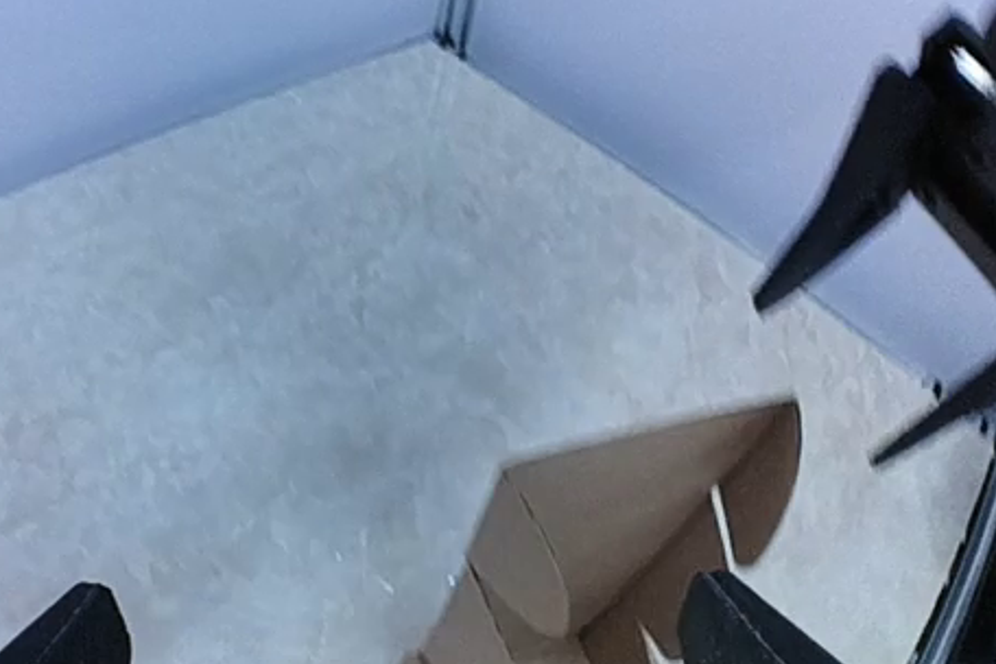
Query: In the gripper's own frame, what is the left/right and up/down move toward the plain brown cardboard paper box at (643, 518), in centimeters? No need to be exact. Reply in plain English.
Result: To center the plain brown cardboard paper box at (643, 518) on the tool axis, the gripper moves 9 cm to the right and 11 cm down.
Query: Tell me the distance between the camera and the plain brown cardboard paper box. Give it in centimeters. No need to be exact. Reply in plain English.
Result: From the lens, the plain brown cardboard paper box is about 25 cm away.
